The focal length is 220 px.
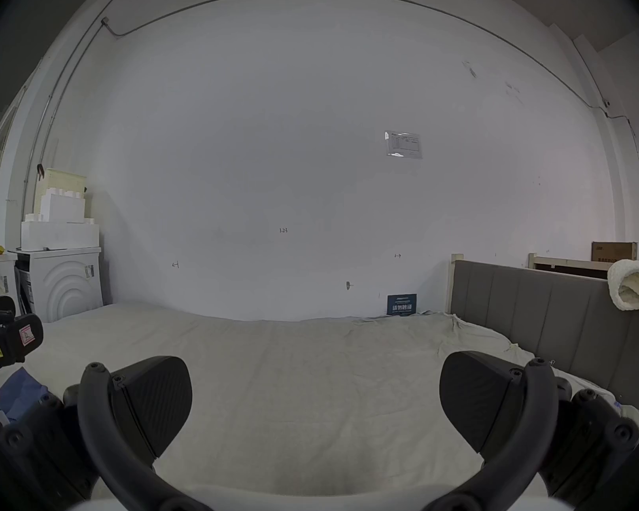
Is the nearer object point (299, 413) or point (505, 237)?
point (299, 413)

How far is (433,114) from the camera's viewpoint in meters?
1.127

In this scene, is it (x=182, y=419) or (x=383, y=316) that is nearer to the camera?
(x=182, y=419)

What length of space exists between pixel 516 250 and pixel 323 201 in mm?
1418

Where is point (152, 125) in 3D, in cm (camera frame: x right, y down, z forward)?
(-113.2, -86.2, 106.5)

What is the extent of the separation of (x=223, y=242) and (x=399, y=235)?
954 millimetres

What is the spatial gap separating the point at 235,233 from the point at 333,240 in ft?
1.715

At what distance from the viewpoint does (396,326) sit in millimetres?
979

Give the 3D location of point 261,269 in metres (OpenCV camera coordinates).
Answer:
(-0.301, 0.077, 1.152)

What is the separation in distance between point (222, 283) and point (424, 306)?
1143 millimetres

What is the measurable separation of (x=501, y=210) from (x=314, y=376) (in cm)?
152.5

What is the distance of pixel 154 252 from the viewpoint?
44.27 inches

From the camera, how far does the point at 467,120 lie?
113.3 centimetres

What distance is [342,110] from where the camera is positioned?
3.647ft

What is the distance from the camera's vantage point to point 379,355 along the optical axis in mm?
726

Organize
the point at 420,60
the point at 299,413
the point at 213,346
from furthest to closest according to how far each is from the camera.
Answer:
the point at 420,60 → the point at 213,346 → the point at 299,413

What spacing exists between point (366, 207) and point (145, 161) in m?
1.420

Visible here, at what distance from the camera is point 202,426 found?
0.357 metres

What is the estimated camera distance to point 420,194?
1.158m

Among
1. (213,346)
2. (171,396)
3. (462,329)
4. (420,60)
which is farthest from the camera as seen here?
(420,60)

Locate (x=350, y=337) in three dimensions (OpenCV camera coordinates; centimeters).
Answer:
(12.8, 34.2, 89.9)

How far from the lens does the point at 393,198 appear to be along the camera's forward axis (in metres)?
1.155
